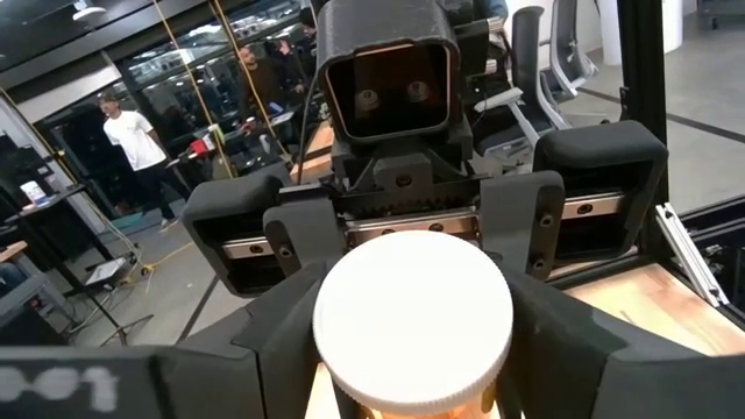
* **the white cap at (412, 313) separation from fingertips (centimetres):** 2.7
